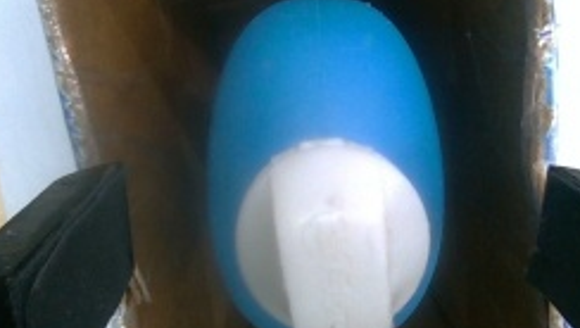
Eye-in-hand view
Of the blue bottle at (322, 124) and the spot at pixel (495, 51), the one nearer the lens is the blue bottle at (322, 124).
The depth at the spot at pixel (574, 112) is 27.2 cm.
The white cap at (336, 267) appears at a camera distance of 7.7 cm.
The direct distance between the blue bottle at (322, 124) and the white cap at (336, 267) works out to 2.9 cm.
From the lens, the spot at pixel (345, 98) is about 9.9 cm away.
The range from the camera to the spot at pixel (224, 84) is 11.7 cm.
The image puts the spot at pixel (186, 246) at a depth of 16.5 cm.
